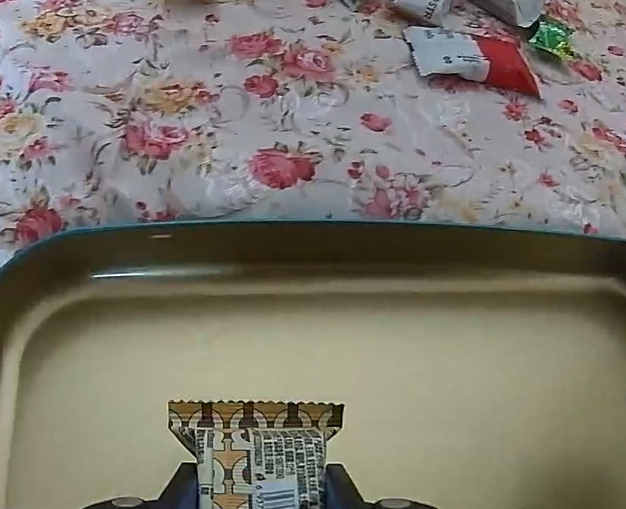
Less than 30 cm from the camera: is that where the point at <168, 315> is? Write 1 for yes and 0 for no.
1
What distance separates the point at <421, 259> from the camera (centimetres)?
The point at <421, 259> sits about 23.0 cm away.
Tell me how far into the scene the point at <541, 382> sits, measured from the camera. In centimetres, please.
Maybe 21.6 cm.
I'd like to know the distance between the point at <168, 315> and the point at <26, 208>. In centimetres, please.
My estimate is 7.5 cm.
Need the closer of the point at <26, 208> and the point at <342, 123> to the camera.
The point at <26, 208> sits closer.
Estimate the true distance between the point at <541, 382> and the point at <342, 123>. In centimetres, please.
Close to 14.3 cm.
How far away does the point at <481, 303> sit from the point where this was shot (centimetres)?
I'd say 23.1 cm.
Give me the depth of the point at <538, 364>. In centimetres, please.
It's 22.1 cm away.
